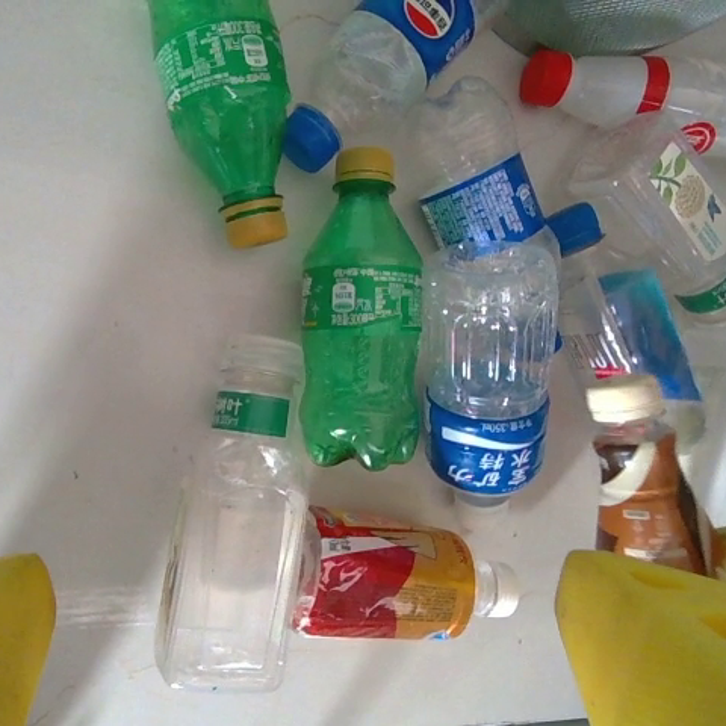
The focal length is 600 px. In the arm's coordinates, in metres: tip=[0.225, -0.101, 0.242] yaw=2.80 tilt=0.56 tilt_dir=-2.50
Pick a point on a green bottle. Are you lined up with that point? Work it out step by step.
Green bottle: pixel (362, 341)
Spot straight below the gripper: (160, 436)
Error right in the picture ≈ 0.089 m
Error up in the picture ≈ 0.046 m
Picture right, in the arm's axes = (cos(yaw), sin(yaw)) = (cos(2.80), sin(2.80)) = (-0.942, 0.335)
Picture up, in the arm's axes = (-sin(yaw), cos(yaw)) = (-0.335, -0.942)
Move = error right × picture right + error up × picture up = 0.089 × (-0.942, 0.335) + 0.046 × (-0.335, -0.942) = (-0.099, -0.014) m
Target = tip + move = (0.225, -0.101) + (-0.099, -0.014) = (0.126, -0.115) m
Distance to move = √((-0.099)² + (-0.014)²) = 0.100 m
Lined up (within 0.02 m)? 0.100 ≥ 0.02, so no
